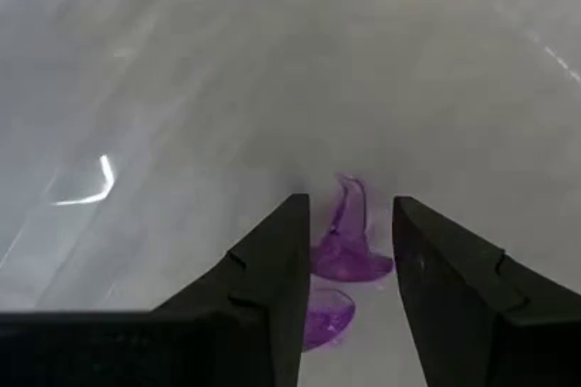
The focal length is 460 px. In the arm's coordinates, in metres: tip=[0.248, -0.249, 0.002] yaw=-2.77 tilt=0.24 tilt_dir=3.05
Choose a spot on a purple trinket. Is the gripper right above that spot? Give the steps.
Purple trinket: at (350, 252)
Where the gripper would land: (347, 203)
Error right in the picture ≈ 0.000 m
Error up in the picture ≈ -0.013 m
Picture right, in the arm's axes = (cos(yaw), sin(yaw)) = (cos(-2.77), sin(-2.77)) = (-0.932, -0.363)
Picture up, in the arm's axes = (-sin(yaw), cos(yaw)) = (0.363, -0.932)
Move = error right × picture right + error up × picture up = 0.000 × (-0.932, -0.363) + (-0.013) × (0.363, -0.932) = (-0.005, 0.012) m
New position = tip + move = (0.248, -0.249) + (-0.005, 0.012) = (0.243, -0.237) m
Distance to move = √((-0.005)² + 0.012²) = 0.013 m
Lined up (within 0.02 m)? 0.013 < 0.02, so yes
